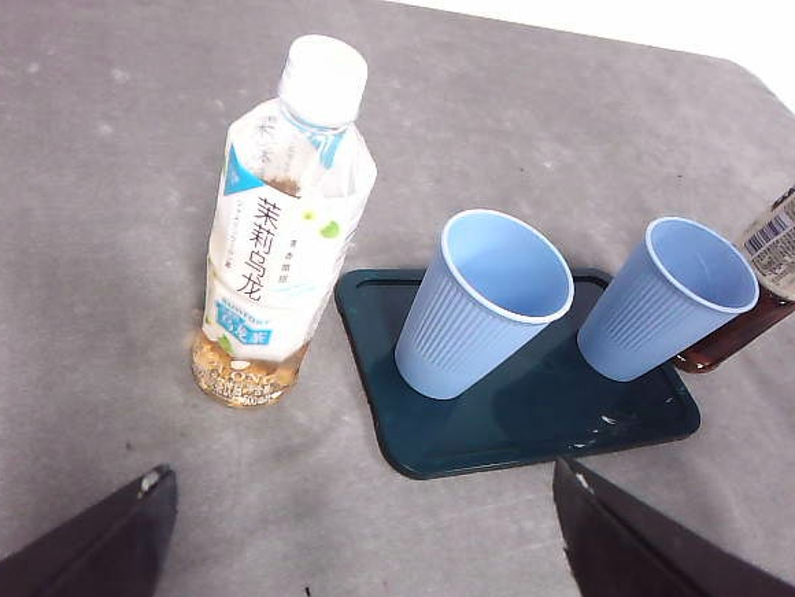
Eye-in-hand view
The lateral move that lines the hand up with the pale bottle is 37 millimeters left.
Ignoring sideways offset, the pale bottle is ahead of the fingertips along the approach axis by 146 millimeters.
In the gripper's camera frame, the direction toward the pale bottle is up.
